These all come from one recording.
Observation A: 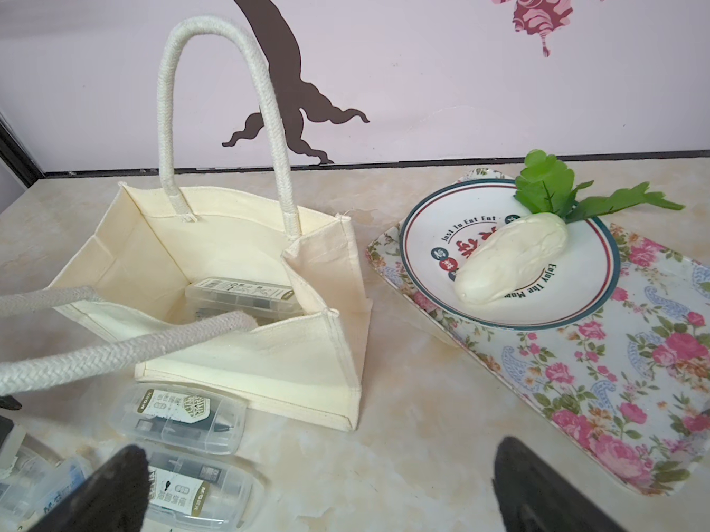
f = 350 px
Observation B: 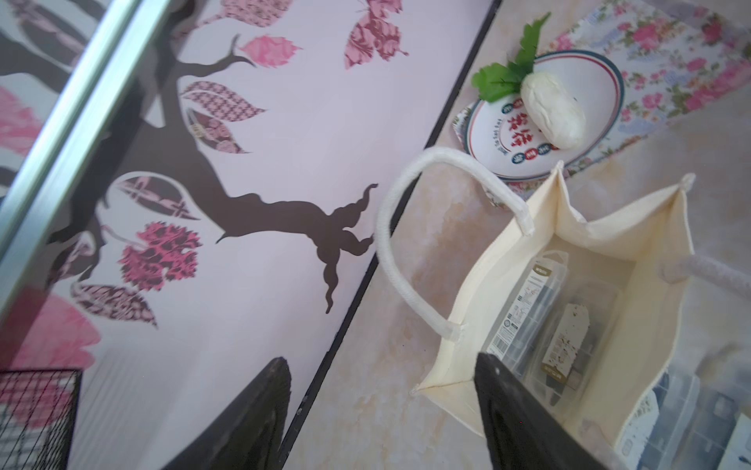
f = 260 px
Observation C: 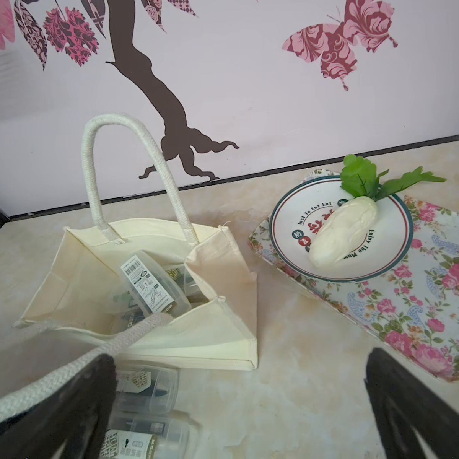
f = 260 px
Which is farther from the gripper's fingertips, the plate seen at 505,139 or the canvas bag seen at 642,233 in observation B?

The plate

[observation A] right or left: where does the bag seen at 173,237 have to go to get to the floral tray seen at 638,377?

Right

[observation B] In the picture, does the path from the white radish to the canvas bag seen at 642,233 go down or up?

Down

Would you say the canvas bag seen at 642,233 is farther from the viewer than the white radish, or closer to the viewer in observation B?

Closer

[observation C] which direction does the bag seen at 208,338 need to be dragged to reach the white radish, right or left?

Right

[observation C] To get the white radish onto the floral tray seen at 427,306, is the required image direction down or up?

Down

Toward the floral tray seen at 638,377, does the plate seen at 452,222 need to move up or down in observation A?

Down

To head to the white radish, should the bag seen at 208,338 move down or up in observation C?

Up

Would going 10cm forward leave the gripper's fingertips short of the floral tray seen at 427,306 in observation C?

Yep

